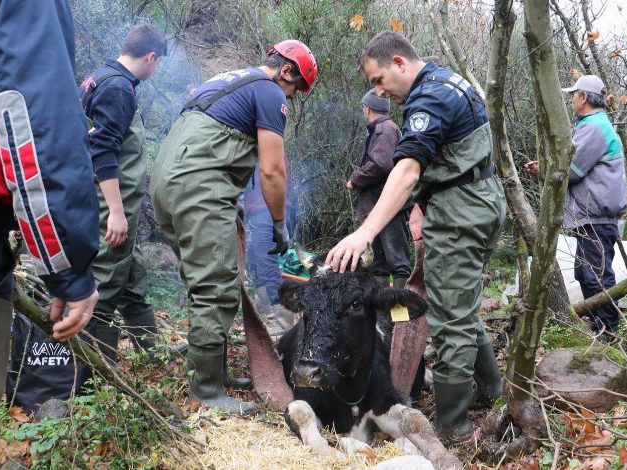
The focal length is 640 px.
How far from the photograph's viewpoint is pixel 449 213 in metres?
4.44

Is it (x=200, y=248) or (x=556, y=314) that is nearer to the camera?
(x=200, y=248)

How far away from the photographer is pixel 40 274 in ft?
7.33

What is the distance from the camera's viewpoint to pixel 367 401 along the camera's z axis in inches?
182

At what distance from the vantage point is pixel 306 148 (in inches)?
426

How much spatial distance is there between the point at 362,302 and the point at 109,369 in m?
1.72

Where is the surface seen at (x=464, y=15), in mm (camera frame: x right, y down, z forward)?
(3127, -4545, 13175)

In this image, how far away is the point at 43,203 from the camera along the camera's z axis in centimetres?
216

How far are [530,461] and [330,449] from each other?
1.26m

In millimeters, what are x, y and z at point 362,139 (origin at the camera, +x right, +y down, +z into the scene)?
(832, -1619, 10852)

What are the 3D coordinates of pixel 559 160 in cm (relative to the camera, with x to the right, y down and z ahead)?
(129, -39, 333)

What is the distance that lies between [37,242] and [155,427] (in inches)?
78.7

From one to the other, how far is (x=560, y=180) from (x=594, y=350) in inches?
84.6

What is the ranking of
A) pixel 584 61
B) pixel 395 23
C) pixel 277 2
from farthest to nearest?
pixel 277 2
pixel 584 61
pixel 395 23

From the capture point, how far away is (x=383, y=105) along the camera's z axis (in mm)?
7853

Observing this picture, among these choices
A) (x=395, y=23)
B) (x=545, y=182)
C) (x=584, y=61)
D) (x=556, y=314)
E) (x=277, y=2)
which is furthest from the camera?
(x=277, y=2)

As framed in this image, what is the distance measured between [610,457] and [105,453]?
283cm

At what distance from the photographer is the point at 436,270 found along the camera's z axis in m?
4.50

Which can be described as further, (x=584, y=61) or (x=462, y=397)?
(x=584, y=61)

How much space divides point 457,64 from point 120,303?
5.19 meters

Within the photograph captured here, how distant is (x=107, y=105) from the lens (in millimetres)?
5110

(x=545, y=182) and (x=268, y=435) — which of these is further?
(x=268, y=435)

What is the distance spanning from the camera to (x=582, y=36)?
35.7 feet
